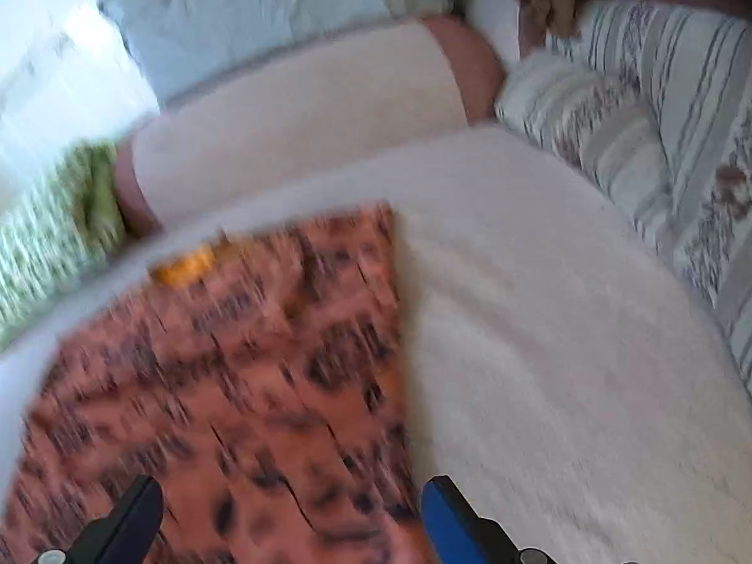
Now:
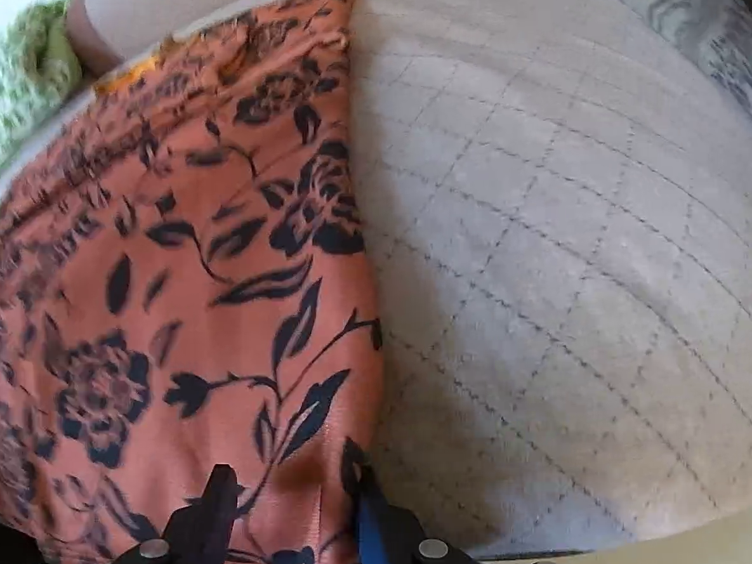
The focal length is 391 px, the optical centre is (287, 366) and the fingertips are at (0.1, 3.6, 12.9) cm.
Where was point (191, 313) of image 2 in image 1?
[296, 552]
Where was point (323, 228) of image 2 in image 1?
[391, 500]
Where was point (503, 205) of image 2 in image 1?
[513, 479]
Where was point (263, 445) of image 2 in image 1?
out of view
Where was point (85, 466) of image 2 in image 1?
out of view
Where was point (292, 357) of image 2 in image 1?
out of view
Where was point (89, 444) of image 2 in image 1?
out of view
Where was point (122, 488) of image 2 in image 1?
out of view
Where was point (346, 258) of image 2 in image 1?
[408, 523]
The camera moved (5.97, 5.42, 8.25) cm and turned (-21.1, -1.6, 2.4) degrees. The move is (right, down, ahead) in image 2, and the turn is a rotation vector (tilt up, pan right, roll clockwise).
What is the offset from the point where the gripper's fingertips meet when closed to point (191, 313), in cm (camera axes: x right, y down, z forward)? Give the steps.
Match in image 1: (296, 552)
Lens distortion: noticeable, but triangulation still works here
Without the rotation = (296, 552) rotated by (21.1, 1.6, -2.4) degrees = (310, 395)
Disparity in x = 310 - 191 = 119 px
Pixels from centre = 310 - 287 = 23 px
Depth = (focal length * move right - pixels from centre * move ahead) / disparity = (391 * 5.97 - 23 * 8.25) / 119 = (2334.27 - 189.75) / 119 = 2144.52 / 119 = 18.0 cm
Right of the camera = (x - centre x) * depth / focal length = (191 - 287) * 18.0 / 391 = -4.4 cm
Down from the camera = (y - centre y) * depth / focal length = (313 - 366) * 18.0 / 391 = -2.4 cm
Offset = (right, down, depth) - fingertips = (-4.4, -2.4, 18.0) - (0.1, 3.6, 12.9) = (-4.5, -6.0, 5.1) cm
Between the fingers? no
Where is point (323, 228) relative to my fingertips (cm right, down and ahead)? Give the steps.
Match in image 1: (391, 500)
Lens distortion: too large to triangulate
Depth: about 15.3 cm
Right of the camera: about 1.5 cm
Down from the camera: about -5.7 cm
Offset = (right, down, depth) - fingertips = (1.5, -5.7, 15.3) - (0.1, 3.6, 12.9) = (1.4, -9.3, 2.4) cm
Between the fingers? no
